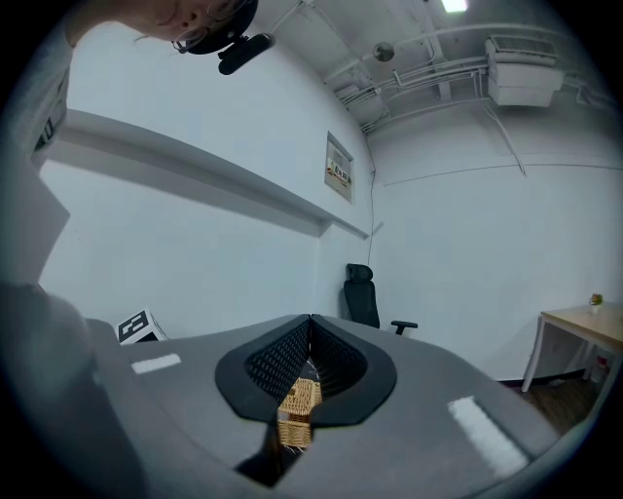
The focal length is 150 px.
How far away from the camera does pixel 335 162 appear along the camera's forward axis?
1.168 m

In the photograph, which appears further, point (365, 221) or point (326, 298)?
point (365, 221)

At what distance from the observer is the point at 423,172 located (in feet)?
4.150

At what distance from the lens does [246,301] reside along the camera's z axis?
70.3 cm

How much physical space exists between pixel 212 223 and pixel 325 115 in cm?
126.2

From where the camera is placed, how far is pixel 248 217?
0.733 m

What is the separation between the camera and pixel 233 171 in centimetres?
57.6

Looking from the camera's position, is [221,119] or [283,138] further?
[283,138]

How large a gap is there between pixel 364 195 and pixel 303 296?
1.179 metres

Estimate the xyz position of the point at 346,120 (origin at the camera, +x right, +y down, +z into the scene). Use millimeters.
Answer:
(373, -1372, 1334)

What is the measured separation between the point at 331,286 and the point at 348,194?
815mm

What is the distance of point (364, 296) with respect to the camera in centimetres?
116.3

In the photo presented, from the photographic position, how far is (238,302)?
26.38 inches

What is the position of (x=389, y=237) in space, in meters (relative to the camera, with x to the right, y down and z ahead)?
(0.819, -0.062, 1.447)

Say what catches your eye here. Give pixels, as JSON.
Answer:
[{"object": "wicker box", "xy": [298, 403]}]

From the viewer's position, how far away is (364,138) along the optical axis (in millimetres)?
1693

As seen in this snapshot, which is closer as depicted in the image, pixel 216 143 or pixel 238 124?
pixel 216 143

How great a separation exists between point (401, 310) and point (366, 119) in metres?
2.320
